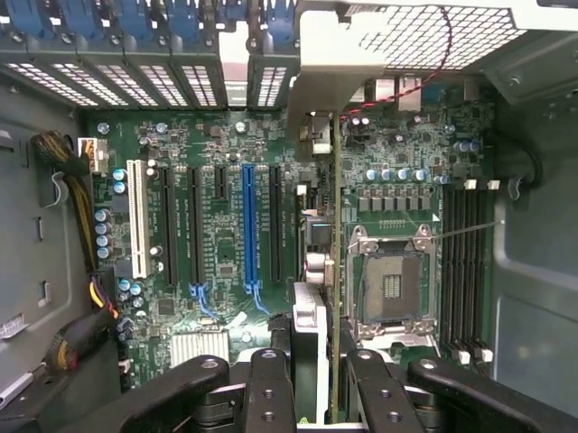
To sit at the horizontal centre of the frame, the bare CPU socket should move left.
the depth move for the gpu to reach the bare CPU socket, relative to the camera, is farther
